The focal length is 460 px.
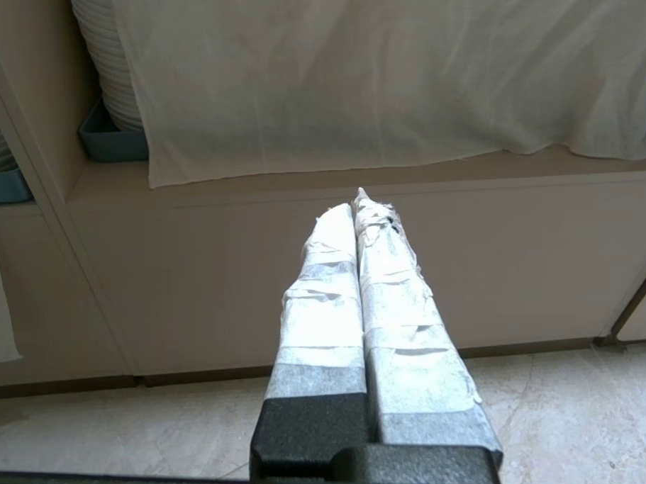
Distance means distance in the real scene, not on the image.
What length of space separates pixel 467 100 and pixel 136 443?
716mm

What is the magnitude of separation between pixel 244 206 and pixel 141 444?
0.453 metres

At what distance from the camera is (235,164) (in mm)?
572

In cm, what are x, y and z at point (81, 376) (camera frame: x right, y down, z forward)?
(-40.3, 22.5, 75.1)

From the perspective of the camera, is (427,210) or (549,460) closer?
(427,210)

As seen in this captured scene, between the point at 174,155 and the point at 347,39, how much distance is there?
0.832 feet

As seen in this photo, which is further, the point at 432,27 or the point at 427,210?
the point at 427,210

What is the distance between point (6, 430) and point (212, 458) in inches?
13.98

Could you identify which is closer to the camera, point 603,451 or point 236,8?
point 236,8

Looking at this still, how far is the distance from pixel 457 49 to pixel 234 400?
0.641 m

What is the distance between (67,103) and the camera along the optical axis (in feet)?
1.798

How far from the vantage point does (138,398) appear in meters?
0.785

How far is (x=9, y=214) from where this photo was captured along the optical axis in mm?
529

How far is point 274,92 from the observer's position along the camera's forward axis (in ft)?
1.837

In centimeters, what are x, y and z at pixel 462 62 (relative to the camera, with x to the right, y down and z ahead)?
(16.9, -21.9, 55.5)

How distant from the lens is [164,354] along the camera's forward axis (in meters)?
0.735

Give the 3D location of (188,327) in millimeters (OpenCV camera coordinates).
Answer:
(-207, 131, 694)

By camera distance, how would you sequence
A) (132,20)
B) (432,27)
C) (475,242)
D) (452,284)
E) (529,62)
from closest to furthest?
(132,20) → (432,27) → (529,62) → (475,242) → (452,284)

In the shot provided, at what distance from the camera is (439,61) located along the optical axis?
55.0 cm

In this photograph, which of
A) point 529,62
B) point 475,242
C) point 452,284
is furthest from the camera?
point 452,284

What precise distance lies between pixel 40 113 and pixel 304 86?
0.979 feet

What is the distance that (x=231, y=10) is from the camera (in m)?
0.495

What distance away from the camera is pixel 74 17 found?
0.565 meters
